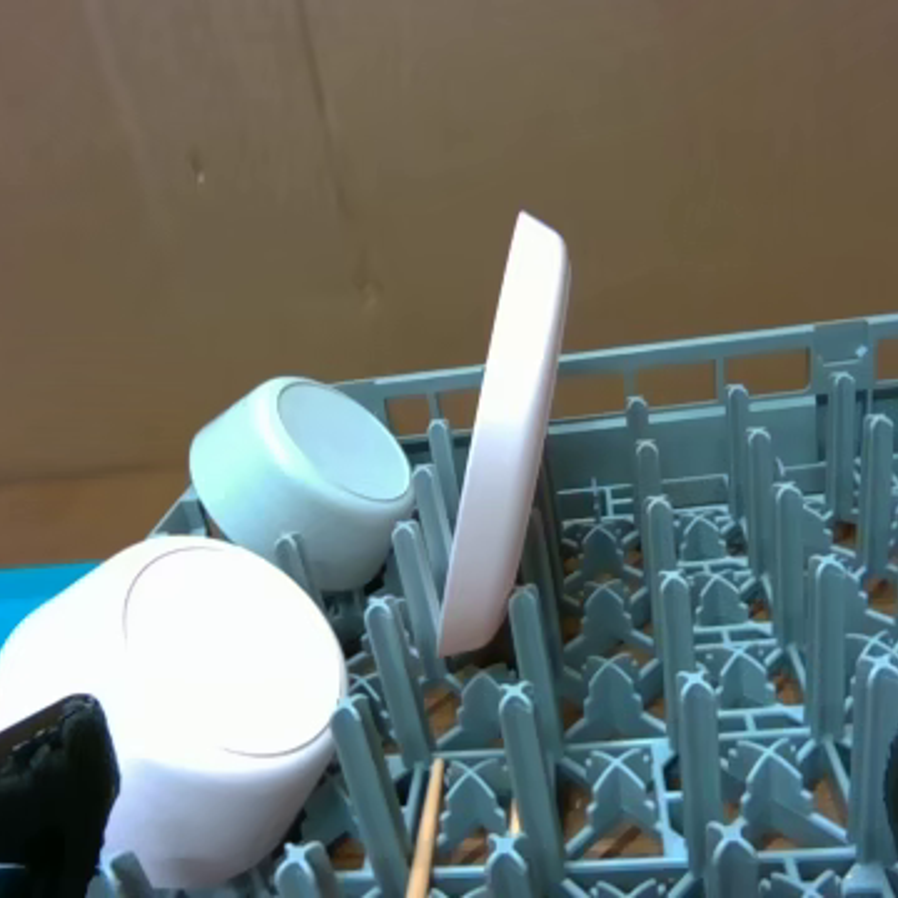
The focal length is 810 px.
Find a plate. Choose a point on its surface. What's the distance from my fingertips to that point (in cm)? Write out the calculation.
Where the fingertips would meet: pixel (495, 743), depth ≈ 9.5 cm
Plate: pixel (530, 323), depth ≈ 26.4 cm
Ahead = object depth - fingertip depth = 26.4 - 9.5 = 16.9 cm
Right of the fingertips ≈ 1.1 cm
Down from the fingertips ≈ -7.5 cm
Straight-line distance = √(ahead² + right² + down²) = √(16.9² + 1.1² + (-7.5)²) = 18.5 cm
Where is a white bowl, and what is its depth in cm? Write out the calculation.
Pixel: (185, 634)
Opposite edges: (72, 585), (293, 815)
Size in the image = √((293 - 72)² + (815 - 585)²) = 319 px
Real size ≈ 10.5 cm
Depth = focal length · real size / size in the image = 810 · 10.5 / 319 = 26.7 cm
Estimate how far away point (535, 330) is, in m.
0.263
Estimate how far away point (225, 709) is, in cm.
25.1
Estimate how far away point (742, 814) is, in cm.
27.5
